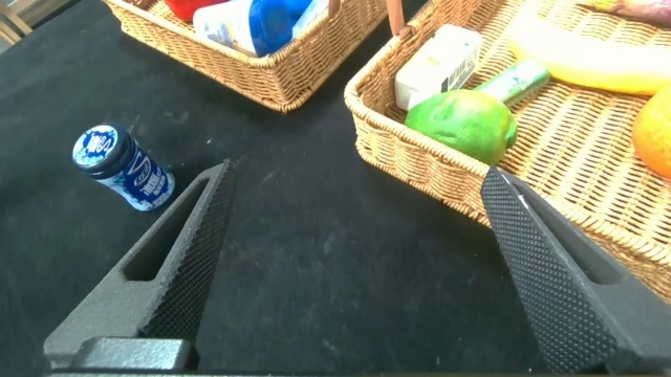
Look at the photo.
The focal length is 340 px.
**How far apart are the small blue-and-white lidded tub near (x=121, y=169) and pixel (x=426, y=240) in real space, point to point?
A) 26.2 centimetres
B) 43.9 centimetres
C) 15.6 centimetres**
A) 26.2 centimetres

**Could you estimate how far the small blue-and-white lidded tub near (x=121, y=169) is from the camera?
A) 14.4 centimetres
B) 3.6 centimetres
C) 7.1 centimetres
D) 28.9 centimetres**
D) 28.9 centimetres

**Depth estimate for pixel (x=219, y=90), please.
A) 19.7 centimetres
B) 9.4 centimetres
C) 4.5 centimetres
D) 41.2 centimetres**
D) 41.2 centimetres

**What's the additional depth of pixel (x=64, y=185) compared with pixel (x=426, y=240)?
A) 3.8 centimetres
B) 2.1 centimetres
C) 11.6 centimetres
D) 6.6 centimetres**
C) 11.6 centimetres

